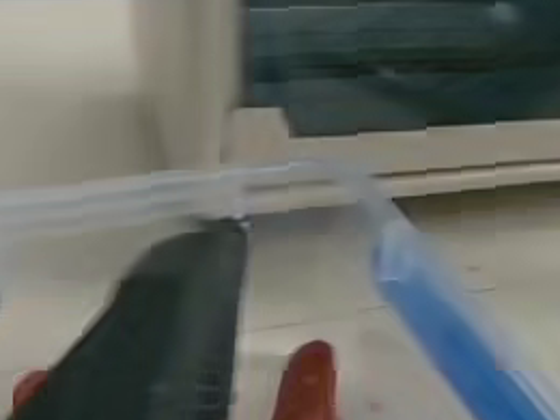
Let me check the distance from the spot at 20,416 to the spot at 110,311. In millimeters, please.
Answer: 13 millimeters.
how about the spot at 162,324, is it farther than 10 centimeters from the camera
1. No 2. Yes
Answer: 1
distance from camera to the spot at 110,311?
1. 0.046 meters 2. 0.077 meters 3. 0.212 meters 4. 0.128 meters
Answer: 2
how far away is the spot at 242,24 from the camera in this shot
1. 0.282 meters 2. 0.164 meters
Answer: 1
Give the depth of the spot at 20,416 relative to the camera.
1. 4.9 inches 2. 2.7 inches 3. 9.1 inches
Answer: 2
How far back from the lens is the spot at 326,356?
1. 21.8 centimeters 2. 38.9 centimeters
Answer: 1
